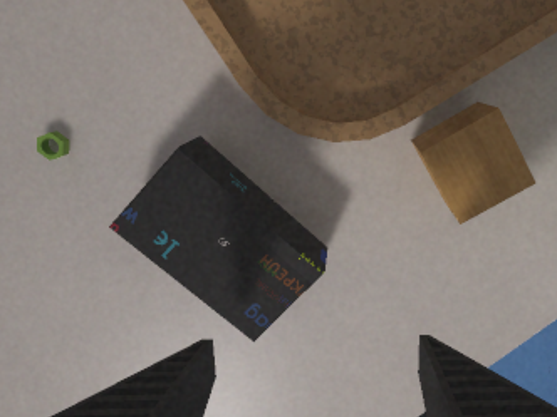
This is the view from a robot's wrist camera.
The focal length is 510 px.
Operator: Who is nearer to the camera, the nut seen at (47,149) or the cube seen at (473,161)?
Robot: The cube
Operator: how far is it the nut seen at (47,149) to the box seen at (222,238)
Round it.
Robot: 3 in
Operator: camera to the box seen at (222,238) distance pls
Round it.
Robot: 8 in
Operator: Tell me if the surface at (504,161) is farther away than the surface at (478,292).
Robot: No
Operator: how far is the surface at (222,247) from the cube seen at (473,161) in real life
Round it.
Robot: 4 in
